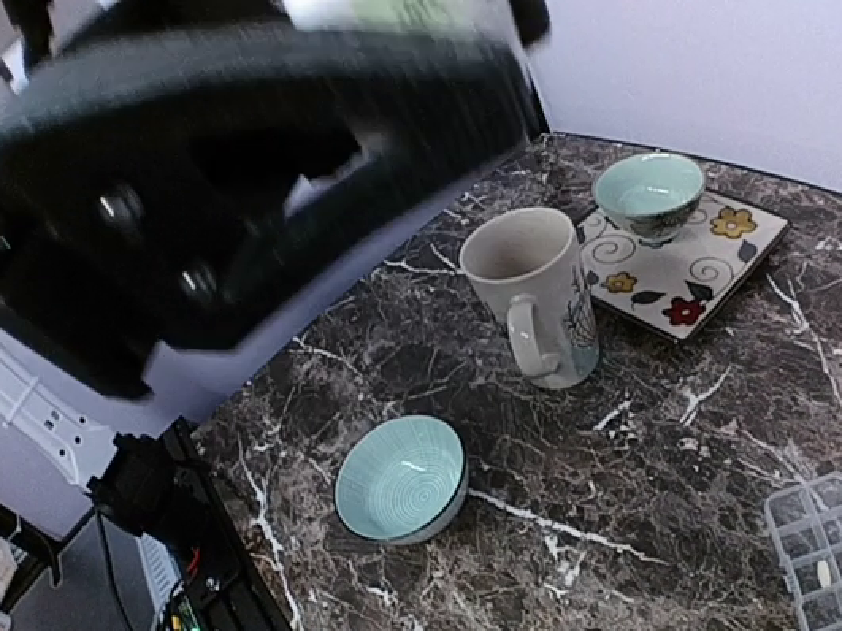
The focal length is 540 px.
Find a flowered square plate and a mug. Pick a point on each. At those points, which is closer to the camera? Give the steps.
Flowered square plate: at (671, 286), depth: about 48.7 cm
Mug: at (549, 292), depth: about 38.4 cm
Comparison: 38.4 < 48.7
Closer to the camera: mug
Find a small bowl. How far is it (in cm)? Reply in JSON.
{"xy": [650, 191], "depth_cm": 53.4}
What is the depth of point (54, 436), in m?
0.358
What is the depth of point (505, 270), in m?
0.438
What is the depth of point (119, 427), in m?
0.640
